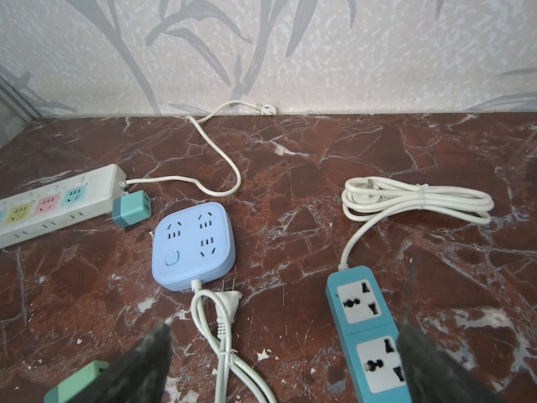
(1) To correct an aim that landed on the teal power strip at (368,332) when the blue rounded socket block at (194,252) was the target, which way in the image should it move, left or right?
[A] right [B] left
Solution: [B]
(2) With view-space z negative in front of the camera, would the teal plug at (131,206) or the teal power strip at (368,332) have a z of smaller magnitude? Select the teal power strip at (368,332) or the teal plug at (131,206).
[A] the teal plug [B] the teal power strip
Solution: [B]
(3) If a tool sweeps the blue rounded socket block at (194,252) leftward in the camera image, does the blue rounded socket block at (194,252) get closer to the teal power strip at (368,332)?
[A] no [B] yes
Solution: [A]
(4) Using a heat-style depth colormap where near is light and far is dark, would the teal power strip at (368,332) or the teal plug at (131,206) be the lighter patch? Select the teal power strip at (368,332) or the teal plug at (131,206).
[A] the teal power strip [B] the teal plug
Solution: [A]
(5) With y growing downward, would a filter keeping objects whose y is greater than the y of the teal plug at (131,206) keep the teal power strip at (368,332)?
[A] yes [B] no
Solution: [A]
